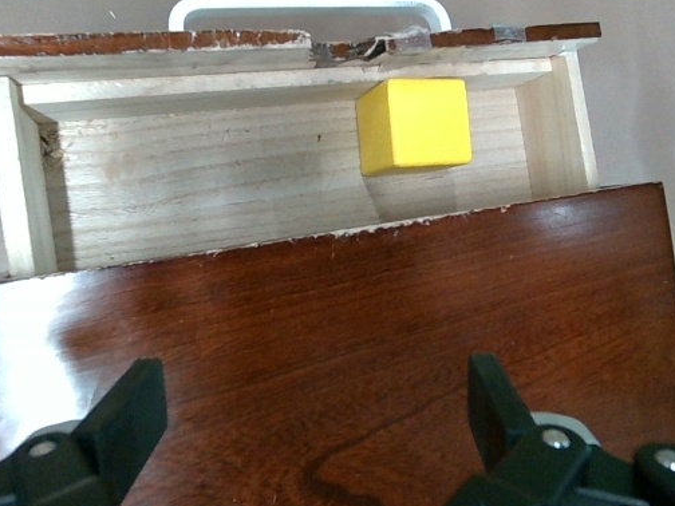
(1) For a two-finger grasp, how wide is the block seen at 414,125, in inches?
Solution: 2.6
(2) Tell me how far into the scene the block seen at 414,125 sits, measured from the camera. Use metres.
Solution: 0.285
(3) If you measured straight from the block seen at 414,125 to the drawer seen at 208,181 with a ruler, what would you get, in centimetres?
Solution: 12.0
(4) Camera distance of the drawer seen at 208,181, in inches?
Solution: 11.6
